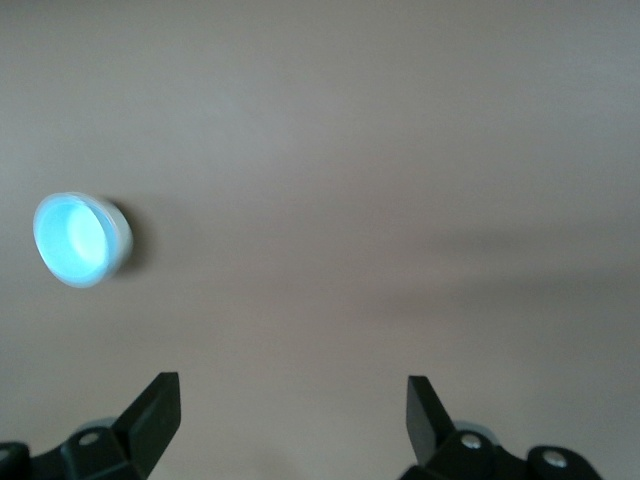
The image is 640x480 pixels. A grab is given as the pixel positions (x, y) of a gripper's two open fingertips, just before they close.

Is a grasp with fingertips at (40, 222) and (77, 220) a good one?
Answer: Yes

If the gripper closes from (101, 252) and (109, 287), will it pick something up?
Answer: Yes

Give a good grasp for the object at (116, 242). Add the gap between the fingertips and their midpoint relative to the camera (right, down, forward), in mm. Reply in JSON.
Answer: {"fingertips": [[84, 228], [87, 180]], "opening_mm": 72, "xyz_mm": [-346, -53, 561]}

